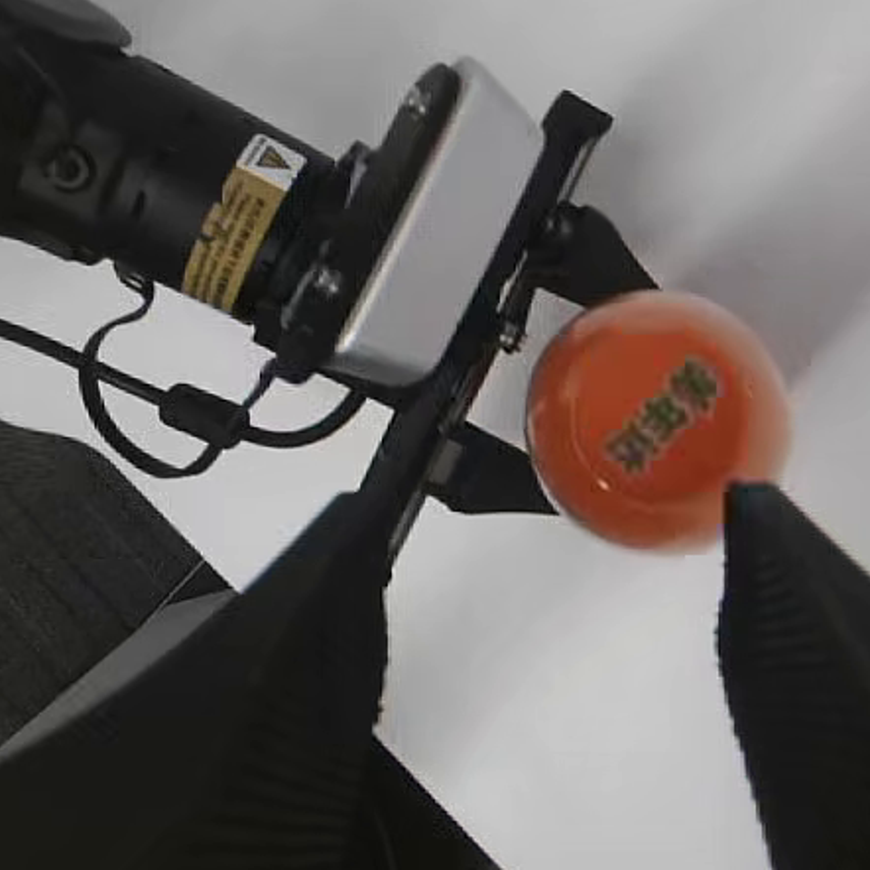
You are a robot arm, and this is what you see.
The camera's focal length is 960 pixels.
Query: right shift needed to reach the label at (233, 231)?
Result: No.
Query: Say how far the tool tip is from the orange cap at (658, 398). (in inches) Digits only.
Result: 1.8
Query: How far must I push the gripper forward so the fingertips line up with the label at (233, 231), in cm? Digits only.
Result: 15.6
